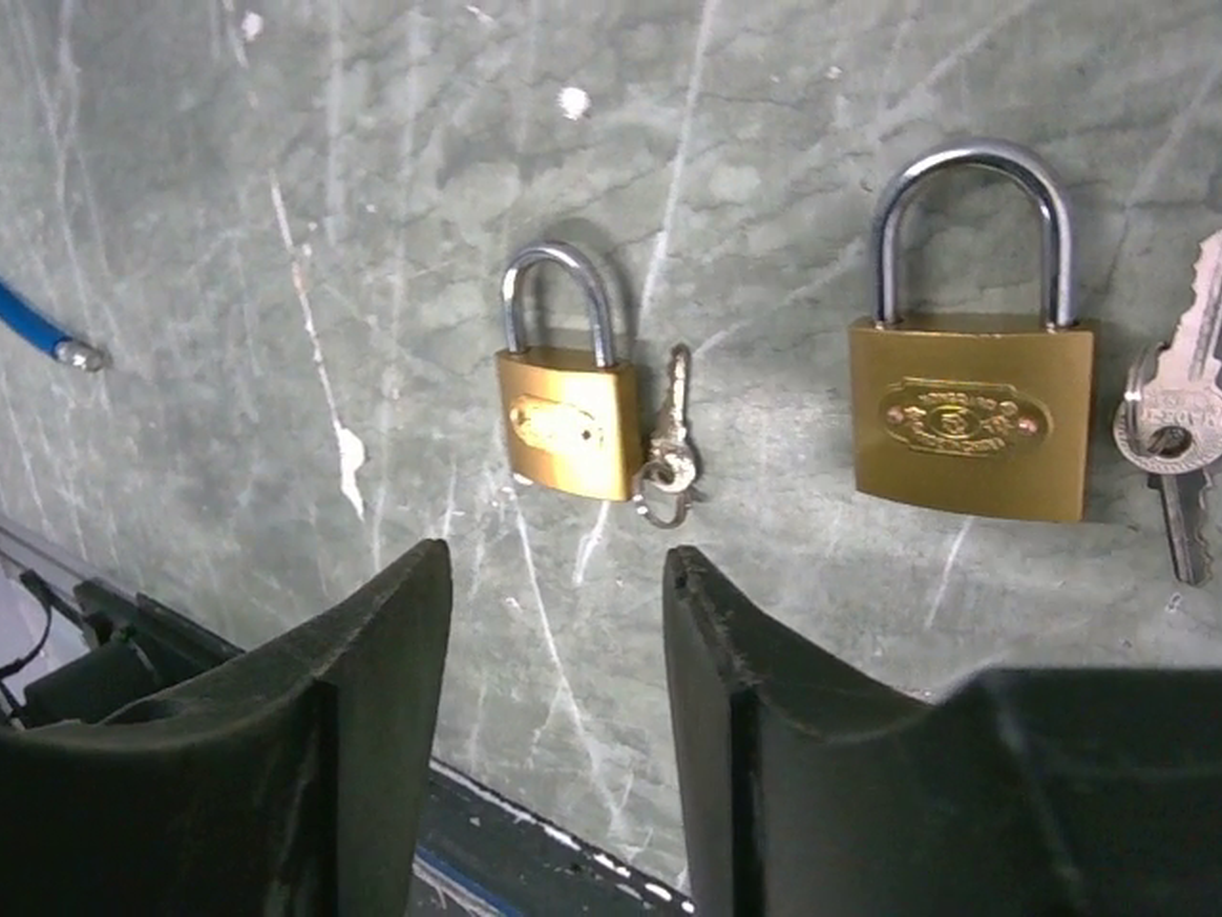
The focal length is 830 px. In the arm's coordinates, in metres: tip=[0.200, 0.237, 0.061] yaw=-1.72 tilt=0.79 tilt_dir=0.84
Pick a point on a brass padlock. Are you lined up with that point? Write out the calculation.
Brass padlock: at (972, 383)
Spot straight below the gripper: (708, 462)
Error right in the image ≈ 0.053 m
Error up in the image ≈ 0.035 m
Image right, in the arm's axes = (cos(yaw), sin(yaw)) = (cos(-1.72), sin(-1.72)) = (-0.149, -0.989)
Image up, in the arm's axes = (-sin(yaw), cos(yaw)) = (0.989, -0.149)
Move = error right × image right + error up × image up = 0.053 × (-0.149, -0.989) + 0.035 × (0.989, -0.149) = (0.027, -0.058) m
Goal = tip + move = (0.200, 0.237) + (0.027, -0.058) = (0.227, 0.179) m
Length of the move = √(0.027² + (-0.058)²) = 0.064 m
Lined up (within 0.02 m)? 0.064 ≥ 0.02, so no
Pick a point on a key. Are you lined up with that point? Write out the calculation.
Key: at (1186, 486)
Spot straight below the gripper: (708, 462)
Error right in the image ≈ 0.083 m
Error up in the image ≈ 0.024 m, after correcting for the viewing angle (in raw pixels, the point is below the landing spot)
Image right, in the arm's axes = (cos(yaw), sin(yaw)) = (cos(-1.72), sin(-1.72)) = (-0.149, -0.989)
Image up, in the arm's axes = (-sin(yaw), cos(yaw)) = (0.989, -0.149)
Move = error right × image right + error up × image up = 0.083 × (-0.149, -0.989) + 0.024 × (0.989, -0.149) = (0.011, -0.086) m
Goal = tip + move = (0.200, 0.237) + (0.011, -0.086) = (0.211, 0.151) m
Length of the move = √(0.011² + (-0.086)²) = 0.087 m
Lined up (within 0.02 m)? 0.087 ≥ 0.02, so no
